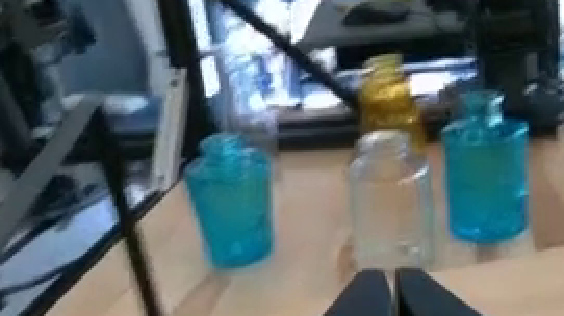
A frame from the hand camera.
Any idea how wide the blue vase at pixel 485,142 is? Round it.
~6 cm
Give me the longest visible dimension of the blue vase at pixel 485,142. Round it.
~11 cm
